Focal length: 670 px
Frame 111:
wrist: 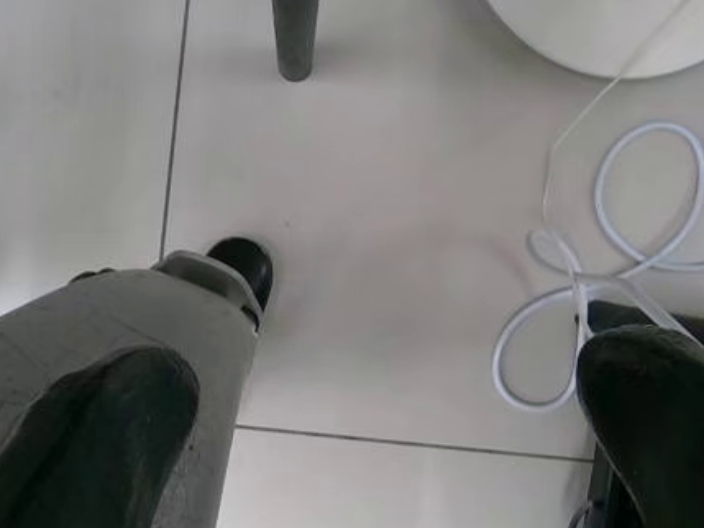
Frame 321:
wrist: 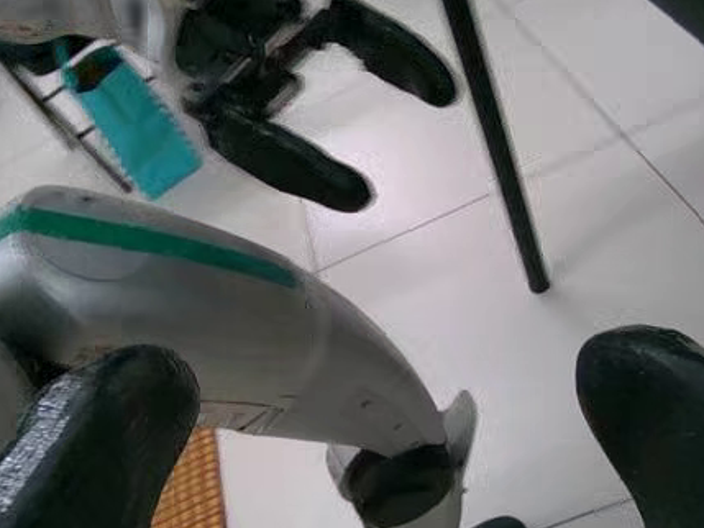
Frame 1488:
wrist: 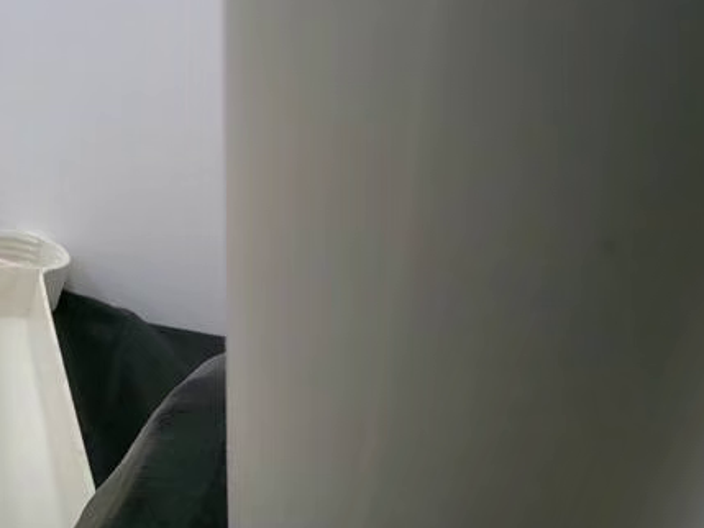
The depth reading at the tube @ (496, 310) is 4.9 cm.
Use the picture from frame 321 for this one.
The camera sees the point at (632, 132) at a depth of 111.3 cm.
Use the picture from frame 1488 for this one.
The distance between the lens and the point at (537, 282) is 4.8 cm.
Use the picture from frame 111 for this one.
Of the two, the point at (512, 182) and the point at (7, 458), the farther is the point at (512, 182).
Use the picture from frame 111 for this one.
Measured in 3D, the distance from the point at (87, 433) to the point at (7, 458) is 0.8 cm.
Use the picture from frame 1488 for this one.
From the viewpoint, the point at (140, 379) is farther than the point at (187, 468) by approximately 33.7 cm.
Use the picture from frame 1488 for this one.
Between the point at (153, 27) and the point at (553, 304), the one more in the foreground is the point at (553, 304).
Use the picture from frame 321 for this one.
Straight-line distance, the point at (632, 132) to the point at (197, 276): 101.8 cm.
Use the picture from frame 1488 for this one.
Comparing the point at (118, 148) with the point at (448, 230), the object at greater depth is the point at (118, 148).
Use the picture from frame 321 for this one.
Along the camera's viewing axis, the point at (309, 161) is 27.6 cm out.
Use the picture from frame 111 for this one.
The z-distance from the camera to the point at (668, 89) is 64.4 cm.
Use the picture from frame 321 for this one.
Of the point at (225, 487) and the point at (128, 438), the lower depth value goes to the point at (128, 438).
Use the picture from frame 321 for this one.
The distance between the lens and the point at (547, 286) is 97.1 cm.
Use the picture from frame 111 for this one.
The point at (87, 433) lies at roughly 7.0 cm from the camera.
